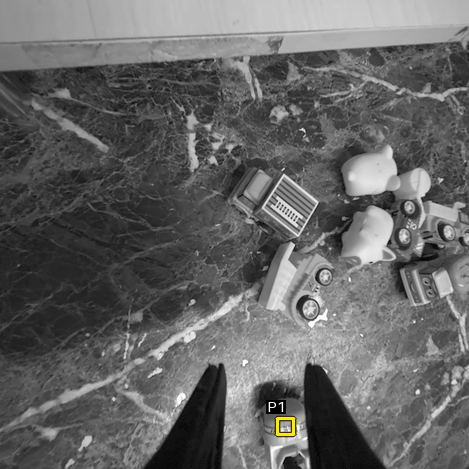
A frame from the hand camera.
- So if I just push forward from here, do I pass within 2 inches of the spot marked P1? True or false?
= False
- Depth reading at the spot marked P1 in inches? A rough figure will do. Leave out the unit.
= 6
